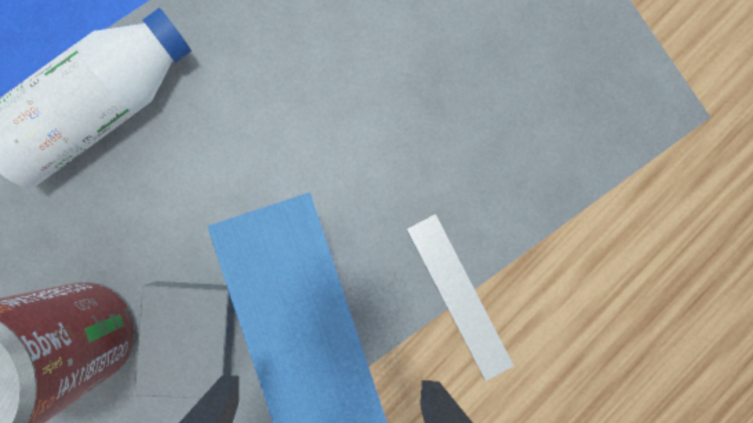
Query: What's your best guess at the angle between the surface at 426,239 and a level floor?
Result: 0°
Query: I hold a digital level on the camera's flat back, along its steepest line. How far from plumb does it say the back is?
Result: 81°
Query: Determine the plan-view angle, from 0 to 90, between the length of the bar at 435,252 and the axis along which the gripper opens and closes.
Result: 61°
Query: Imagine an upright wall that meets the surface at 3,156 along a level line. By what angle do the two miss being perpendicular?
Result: 28°
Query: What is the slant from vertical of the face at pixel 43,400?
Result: 0°
